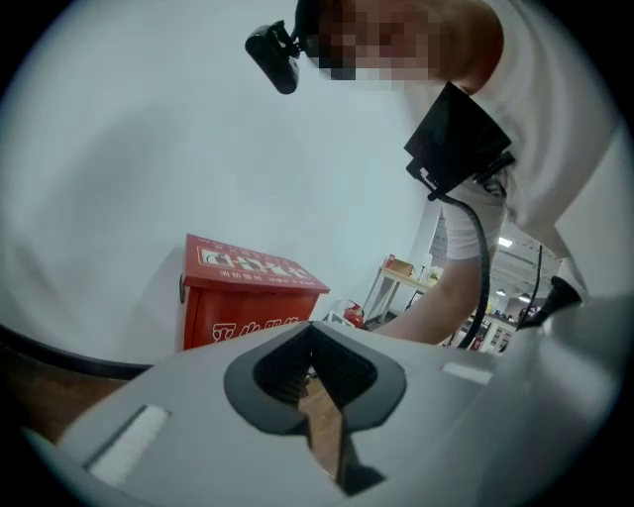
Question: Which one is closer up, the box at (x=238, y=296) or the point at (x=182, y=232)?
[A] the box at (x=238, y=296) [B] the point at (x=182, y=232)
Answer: [A]

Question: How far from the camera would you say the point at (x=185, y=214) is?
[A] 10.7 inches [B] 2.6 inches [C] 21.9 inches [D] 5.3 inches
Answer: [A]

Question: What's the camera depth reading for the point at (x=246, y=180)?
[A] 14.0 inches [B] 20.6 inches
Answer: [A]

